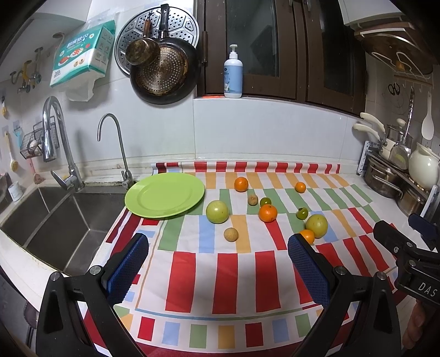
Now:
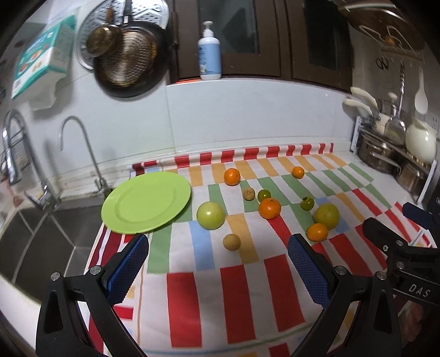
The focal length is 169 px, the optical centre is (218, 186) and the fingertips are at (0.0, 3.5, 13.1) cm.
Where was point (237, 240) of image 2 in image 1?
[235, 234]
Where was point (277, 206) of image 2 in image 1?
[274, 211]
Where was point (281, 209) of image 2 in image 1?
[277, 215]
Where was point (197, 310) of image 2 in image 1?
[193, 283]
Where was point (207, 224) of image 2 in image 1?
[213, 218]
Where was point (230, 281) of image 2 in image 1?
[224, 264]
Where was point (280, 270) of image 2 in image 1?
[268, 262]
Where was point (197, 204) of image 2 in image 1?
[208, 201]
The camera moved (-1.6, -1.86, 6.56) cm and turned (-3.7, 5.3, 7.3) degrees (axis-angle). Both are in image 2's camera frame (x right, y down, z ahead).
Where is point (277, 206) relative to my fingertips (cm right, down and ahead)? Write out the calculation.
Same point in image 1: (274, 211)
Lens distortion: small
With the camera's turn undone = (274, 211) rotated by (3.7, -5.3, -7.3) degrees = (259, 193)
Parallax in x = 259 - 277 = -18 px
Pixels from centre = 259 - 218 = 41 px
Depth = (focal length · move right - pixels from centre · move ahead) / parallax = (169 · (-1.6) - 41 · 6.56) / (-18) = (-270.4 - 268.96) / (-18) = -539.36 / (-18) = 30.0 cm
Right of the camera ≈ 10.9 cm
Down from the camera ≈ 3.6 cm
From the fingertips = (right, down, depth) - fingertips = (10.9, 3.6, 30.0) - (0.0, 3.5, 13.1) = (10.9, 0.1, 16.9) cm
Would closing now pinch that exact spot? no
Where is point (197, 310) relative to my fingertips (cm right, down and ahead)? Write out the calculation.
Same point in image 1: (193, 283)
Lens distortion: too large to triangulate
Estimated depth ≈ 17.7 cm
Right of the camera ≈ -2.7 cm
Down from the camera ≈ 16.2 cm
From the fingertips = (right, down, depth) - fingertips = (-2.7, 16.2, 17.7) - (0.0, 3.5, 13.1) = (-2.7, 12.7, 4.6) cm
Would closing now pinch that exact spot? no
